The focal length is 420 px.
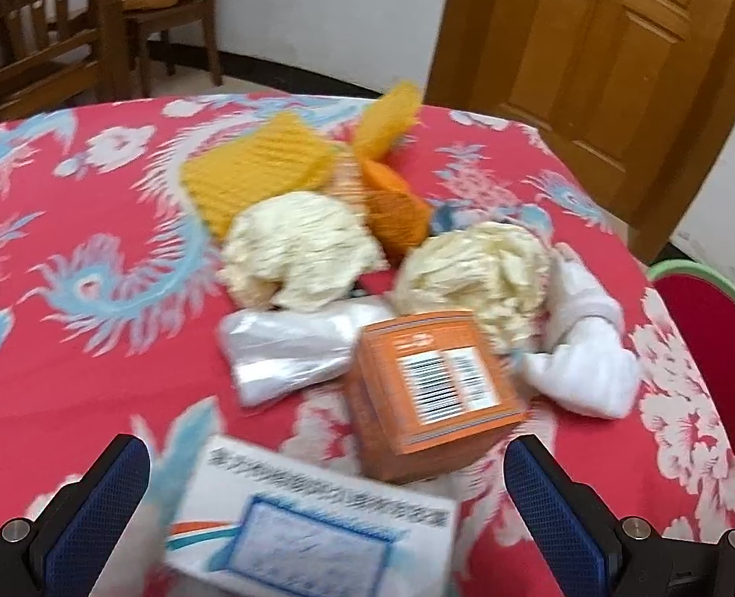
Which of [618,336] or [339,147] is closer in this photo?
[618,336]

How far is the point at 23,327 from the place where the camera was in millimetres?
163

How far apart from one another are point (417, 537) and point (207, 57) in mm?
1948

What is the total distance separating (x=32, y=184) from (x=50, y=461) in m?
0.226

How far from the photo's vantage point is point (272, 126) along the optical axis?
0.253m

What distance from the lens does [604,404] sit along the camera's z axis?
0.539 feet

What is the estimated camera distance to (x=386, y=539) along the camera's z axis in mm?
120

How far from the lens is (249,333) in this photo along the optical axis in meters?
0.151

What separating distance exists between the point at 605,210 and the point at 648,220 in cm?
25.0

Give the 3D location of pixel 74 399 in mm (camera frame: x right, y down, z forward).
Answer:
(-126, 43, 148)

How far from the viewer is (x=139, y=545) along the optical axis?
0.386 ft

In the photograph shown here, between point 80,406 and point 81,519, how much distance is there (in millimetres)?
107

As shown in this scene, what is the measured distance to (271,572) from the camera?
0.107 metres

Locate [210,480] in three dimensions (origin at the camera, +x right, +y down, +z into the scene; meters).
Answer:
(-0.051, 0.060, 0.123)

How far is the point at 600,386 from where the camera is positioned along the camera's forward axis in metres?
0.163

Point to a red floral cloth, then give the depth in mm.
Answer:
(17, 286), 178 mm

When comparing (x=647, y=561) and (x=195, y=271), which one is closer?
(x=647, y=561)

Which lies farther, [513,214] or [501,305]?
[513,214]
